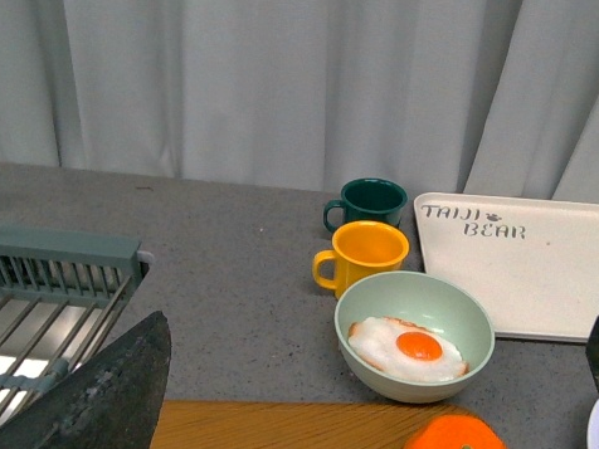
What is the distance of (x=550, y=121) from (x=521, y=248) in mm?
168

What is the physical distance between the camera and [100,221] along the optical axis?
649 millimetres

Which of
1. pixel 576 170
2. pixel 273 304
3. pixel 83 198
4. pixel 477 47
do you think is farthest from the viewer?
pixel 83 198

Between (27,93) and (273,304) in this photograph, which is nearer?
(273,304)

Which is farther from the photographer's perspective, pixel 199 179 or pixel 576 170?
pixel 199 179

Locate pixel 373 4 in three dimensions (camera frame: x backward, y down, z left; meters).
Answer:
(-0.580, -0.254, -0.085)

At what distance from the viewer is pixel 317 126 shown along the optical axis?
26.20 inches

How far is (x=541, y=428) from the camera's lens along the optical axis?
392 millimetres

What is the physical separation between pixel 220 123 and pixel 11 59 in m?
0.281

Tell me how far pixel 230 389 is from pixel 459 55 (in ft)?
1.468

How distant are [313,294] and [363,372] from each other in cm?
15.3

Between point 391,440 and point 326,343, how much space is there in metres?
0.118

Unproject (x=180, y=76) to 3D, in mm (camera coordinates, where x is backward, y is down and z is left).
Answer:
(-671, -194, 155)

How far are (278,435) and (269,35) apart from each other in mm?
454

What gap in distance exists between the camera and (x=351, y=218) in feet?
1.814

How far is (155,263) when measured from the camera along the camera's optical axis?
574 mm

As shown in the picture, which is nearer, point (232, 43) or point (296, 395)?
point (296, 395)

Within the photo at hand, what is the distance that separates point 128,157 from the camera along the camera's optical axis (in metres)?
0.739

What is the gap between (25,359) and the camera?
21.00 inches

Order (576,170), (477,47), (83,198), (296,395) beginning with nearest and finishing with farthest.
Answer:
(296,395) → (477,47) → (576,170) → (83,198)

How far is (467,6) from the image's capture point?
55.4cm

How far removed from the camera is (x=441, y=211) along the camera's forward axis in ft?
2.209

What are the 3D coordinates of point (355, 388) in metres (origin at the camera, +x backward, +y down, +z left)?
(-0.420, 0.139, -0.048)
